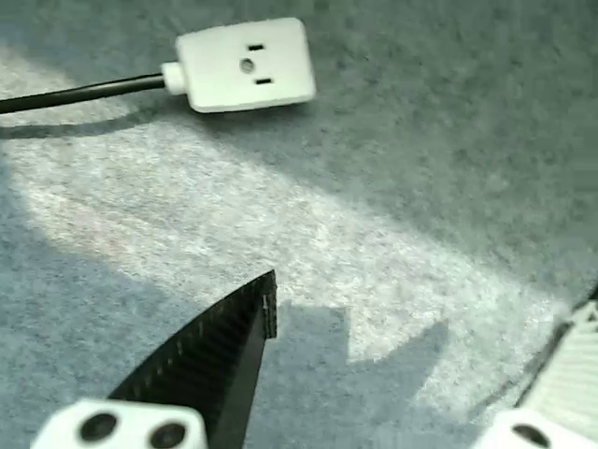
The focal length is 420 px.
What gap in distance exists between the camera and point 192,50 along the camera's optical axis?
15.4 cm

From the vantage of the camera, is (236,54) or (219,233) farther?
(219,233)

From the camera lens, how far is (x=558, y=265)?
20.5 cm

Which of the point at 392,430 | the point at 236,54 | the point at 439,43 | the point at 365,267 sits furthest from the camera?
the point at 392,430

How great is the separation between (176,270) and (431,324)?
5.03 inches

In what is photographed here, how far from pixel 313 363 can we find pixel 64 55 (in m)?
0.179

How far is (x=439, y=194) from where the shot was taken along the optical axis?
194mm

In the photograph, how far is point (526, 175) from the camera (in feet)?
0.634

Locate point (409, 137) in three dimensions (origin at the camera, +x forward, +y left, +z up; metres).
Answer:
(0.187, -0.049, 0.039)

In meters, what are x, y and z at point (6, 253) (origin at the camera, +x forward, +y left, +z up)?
(0.196, 0.136, -0.013)

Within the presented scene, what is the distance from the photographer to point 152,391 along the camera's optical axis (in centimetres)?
8.1

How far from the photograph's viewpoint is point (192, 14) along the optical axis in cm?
17.2

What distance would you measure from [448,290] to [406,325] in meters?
0.026

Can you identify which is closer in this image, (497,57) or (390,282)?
(497,57)

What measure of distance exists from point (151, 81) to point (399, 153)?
0.351ft

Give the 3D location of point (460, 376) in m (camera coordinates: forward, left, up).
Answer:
(0.220, -0.083, -0.079)

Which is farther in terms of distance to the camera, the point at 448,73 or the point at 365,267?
the point at 365,267

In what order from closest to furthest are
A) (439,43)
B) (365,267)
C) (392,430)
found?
(439,43), (365,267), (392,430)

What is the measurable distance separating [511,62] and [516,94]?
0.045ft

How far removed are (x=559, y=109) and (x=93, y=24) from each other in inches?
7.90

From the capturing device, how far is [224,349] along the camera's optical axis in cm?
9.8

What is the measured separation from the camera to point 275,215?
195mm

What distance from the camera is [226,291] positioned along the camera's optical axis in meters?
0.203
